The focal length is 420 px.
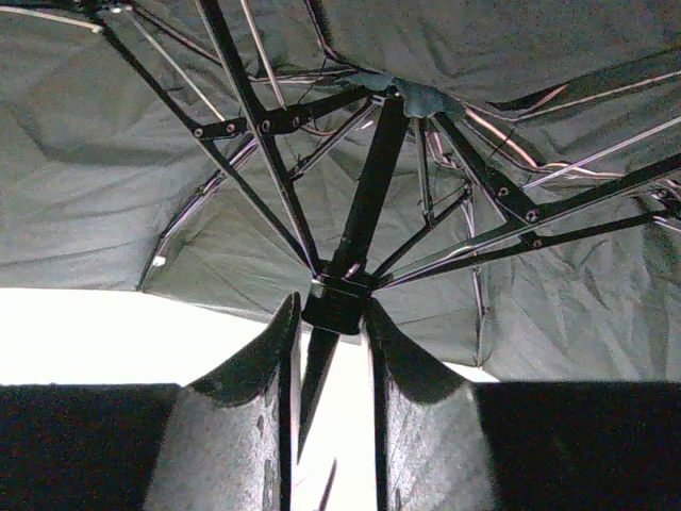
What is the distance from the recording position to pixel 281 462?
0.084 meters

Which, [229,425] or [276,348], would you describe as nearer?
[229,425]

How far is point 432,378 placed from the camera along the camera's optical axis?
0.257ft

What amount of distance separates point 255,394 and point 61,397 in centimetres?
3.7

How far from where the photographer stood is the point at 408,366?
8.6cm

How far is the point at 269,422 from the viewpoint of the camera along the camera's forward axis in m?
0.069

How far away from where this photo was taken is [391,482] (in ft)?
0.251

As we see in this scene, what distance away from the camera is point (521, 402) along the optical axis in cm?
3.3

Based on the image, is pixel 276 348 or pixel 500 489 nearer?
pixel 500 489

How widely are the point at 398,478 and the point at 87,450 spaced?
5.3cm

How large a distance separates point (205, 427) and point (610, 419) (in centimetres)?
3.8

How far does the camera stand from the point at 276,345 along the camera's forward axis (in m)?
0.099

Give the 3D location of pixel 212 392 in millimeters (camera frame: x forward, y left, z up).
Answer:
(70, 21, -23)

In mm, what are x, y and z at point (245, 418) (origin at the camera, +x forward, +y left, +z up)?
(51, 12, -20)

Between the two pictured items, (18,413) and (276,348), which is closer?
(18,413)

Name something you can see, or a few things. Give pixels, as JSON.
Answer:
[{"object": "black runner", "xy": [338, 301]}]

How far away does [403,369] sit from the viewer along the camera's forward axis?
8.4 cm
